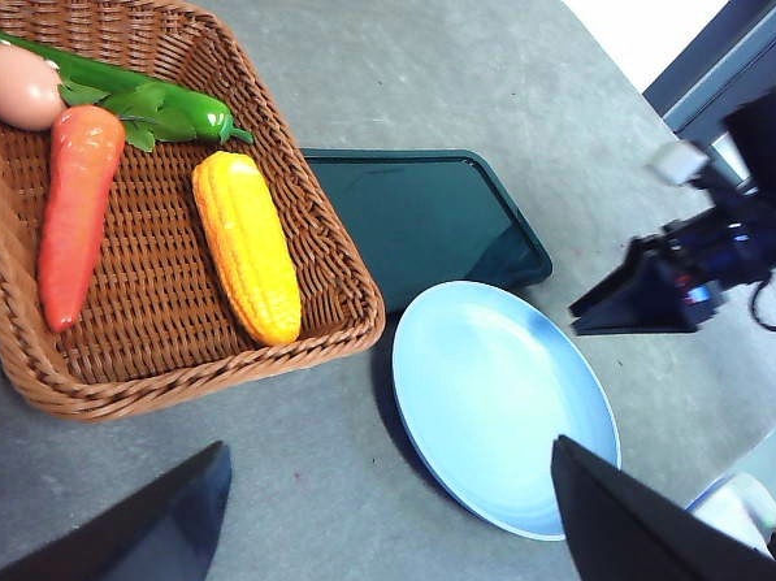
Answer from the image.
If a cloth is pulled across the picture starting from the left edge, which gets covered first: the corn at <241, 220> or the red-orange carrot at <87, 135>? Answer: the red-orange carrot
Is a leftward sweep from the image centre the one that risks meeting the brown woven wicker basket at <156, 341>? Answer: yes
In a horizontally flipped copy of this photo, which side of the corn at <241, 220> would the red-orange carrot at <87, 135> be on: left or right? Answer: right
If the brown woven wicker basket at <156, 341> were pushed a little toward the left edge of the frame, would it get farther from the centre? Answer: yes
